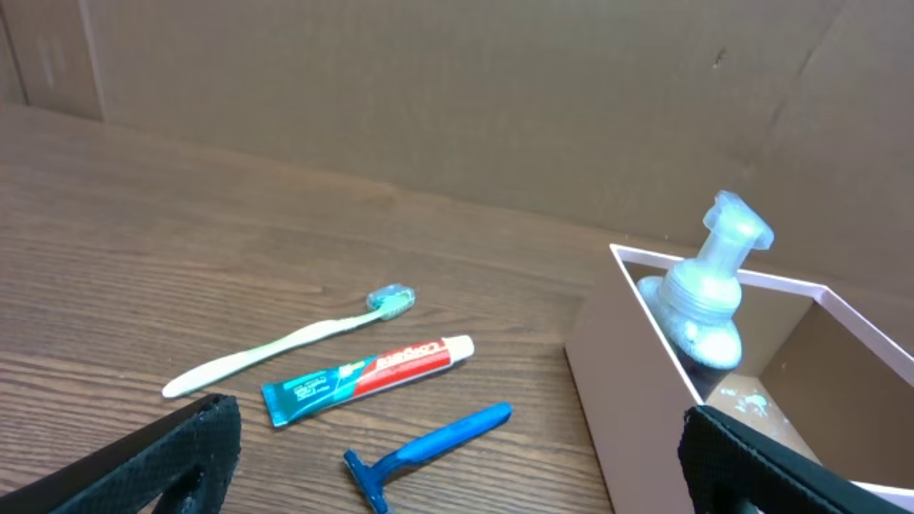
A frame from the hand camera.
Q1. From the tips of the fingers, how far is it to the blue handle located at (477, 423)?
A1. 21.0 centimetres

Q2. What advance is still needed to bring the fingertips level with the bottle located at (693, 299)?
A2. 15.9 centimetres

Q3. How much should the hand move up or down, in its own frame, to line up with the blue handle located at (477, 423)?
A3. down by 15.0 centimetres

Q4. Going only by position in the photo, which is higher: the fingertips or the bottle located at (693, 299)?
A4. the bottle located at (693, 299)

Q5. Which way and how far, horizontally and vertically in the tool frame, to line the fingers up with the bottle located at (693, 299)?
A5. right by 13.6 centimetres, down by 6.6 centimetres

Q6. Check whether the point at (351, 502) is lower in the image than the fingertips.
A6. yes

